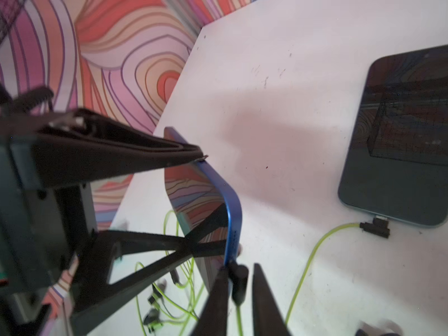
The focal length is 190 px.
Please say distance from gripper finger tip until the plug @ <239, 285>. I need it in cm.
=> 0.5 cm
